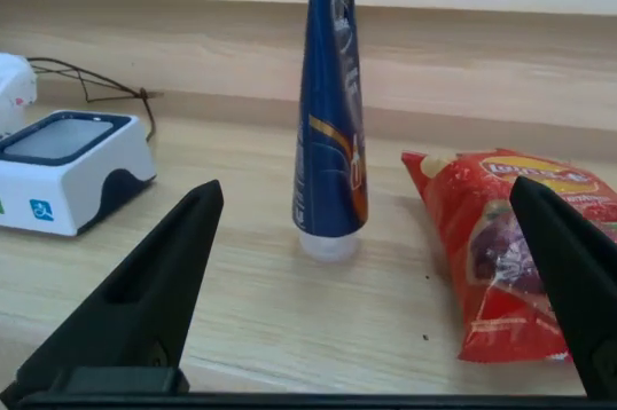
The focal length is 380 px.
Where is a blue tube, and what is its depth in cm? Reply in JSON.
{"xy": [334, 126], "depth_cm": 21.0}
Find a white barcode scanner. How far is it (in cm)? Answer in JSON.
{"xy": [57, 166], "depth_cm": 28.0}
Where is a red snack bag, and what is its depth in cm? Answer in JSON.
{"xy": [494, 252], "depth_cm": 21.3}
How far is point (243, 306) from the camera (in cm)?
25.0
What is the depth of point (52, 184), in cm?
27.2
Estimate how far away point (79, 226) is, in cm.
29.4
